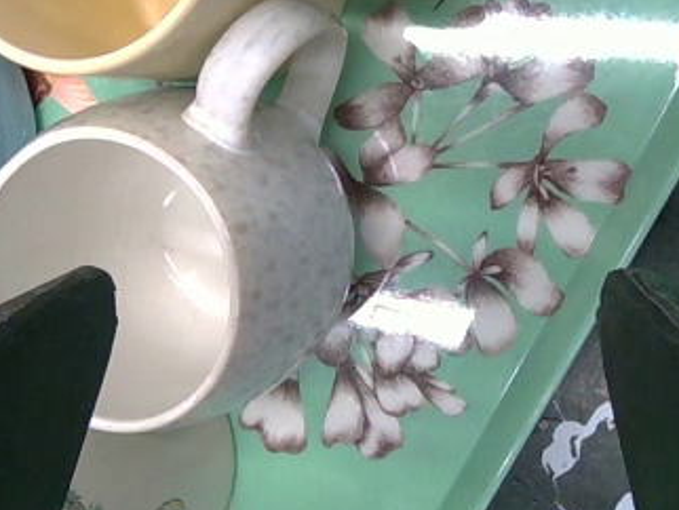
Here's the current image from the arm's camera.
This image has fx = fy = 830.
Measure the spot at pixel (114, 154) to the off-white cup at (146, 256), straight line.
58 mm
Report the depth value at the off-white cup at (146, 256).
283 mm
Guess how far the spot at pixel (114, 154) is from the lens.
232 mm
distance the spot at pixel (237, 496) and the spot at pixel (462, 218)
134 mm
Which is further into the scene, the spot at pixel (237, 496) or the spot at pixel (462, 218)?
The spot at pixel (237, 496)
